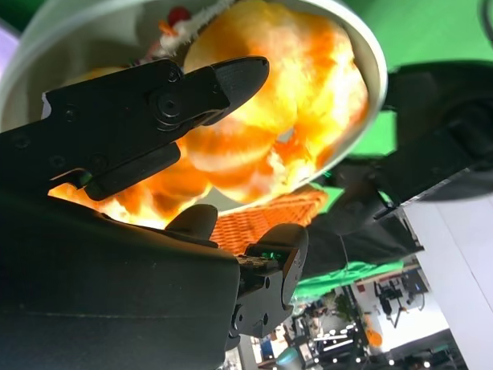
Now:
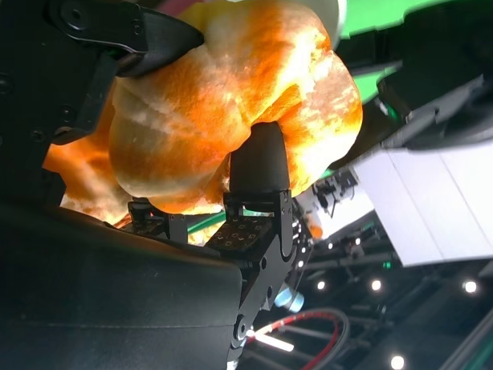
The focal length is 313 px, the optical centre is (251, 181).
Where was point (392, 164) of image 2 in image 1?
[471, 276]
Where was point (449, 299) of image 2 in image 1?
out of view
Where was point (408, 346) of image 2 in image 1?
out of view
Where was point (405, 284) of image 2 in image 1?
out of view
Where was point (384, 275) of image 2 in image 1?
out of view
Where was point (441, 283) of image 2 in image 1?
out of view
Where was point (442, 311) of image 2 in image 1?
out of view
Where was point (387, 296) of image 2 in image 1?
out of view
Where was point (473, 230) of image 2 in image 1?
out of view
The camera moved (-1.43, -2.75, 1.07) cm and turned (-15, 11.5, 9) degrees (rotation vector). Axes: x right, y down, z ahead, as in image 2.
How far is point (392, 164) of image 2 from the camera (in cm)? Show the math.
Match in image 1: (471, 276)
Lens distortion: small
Corrected for the turn = (471, 276) rotated by (15, -11.5, -9) degrees = (387, 160)
Shift in x = 387 − 392 = -5 px, too small to triangulate
Depth by eye ≈ 250.5 cm
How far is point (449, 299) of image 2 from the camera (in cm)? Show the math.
Match in image 1: out of view, so can't triangulate
Depth by eye ≈ 375.6 cm
